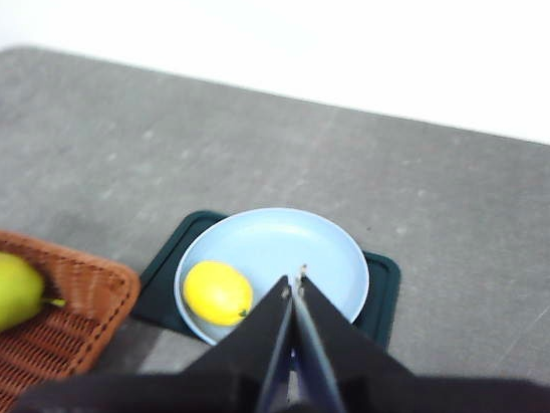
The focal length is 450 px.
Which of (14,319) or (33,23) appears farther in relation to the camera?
(33,23)

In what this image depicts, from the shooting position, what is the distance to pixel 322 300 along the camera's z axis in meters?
0.111

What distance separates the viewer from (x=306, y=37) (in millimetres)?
737

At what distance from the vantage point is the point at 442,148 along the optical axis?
69.8 cm

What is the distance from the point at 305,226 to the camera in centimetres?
53.3

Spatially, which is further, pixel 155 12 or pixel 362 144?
pixel 155 12

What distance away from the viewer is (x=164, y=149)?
0.686 m

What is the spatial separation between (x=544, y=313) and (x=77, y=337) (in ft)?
1.555

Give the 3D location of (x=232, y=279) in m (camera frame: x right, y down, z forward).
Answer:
(-0.040, 0.069, 0.429)

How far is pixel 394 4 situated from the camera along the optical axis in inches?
25.95

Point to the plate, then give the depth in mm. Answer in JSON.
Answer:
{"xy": [306, 245], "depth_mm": 523}

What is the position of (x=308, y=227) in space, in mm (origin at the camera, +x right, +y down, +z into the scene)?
(40, 25, 532)

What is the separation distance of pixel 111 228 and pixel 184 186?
0.111m

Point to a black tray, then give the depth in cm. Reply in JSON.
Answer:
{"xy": [381, 297], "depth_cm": 48.0}

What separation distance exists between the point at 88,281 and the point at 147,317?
65mm

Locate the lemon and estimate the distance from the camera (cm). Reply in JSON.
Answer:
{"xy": [217, 293], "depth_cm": 42.0}

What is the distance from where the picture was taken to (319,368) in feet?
0.290

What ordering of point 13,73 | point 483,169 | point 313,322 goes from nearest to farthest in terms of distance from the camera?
1. point 313,322
2. point 483,169
3. point 13,73

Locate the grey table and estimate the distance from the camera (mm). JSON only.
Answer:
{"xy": [487, 212], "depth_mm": 589}

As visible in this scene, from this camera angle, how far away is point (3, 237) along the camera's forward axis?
462mm

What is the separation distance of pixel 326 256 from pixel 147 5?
0.575 metres
